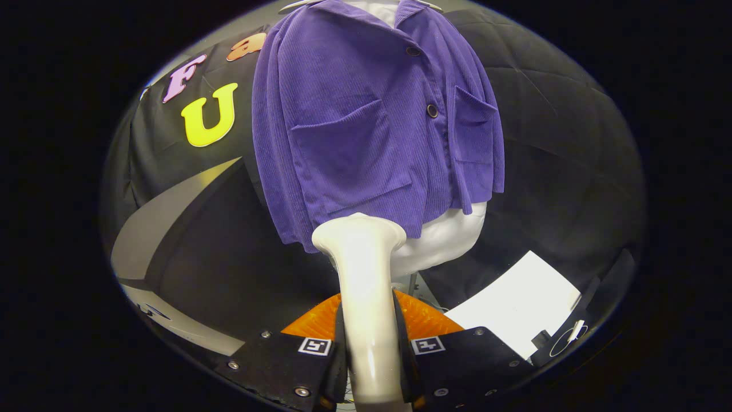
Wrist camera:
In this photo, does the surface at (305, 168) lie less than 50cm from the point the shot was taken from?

yes

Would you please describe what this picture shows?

A gripper holds a pale object in front of a purple garment displayed on a white form, with colorful letters on a dark backdrop to the left.

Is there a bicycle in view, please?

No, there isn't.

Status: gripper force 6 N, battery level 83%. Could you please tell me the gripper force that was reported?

It is 6 N.

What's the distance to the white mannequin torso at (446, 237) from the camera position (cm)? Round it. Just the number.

35

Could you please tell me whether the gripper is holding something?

Yes, the gripper is holding a pale object.

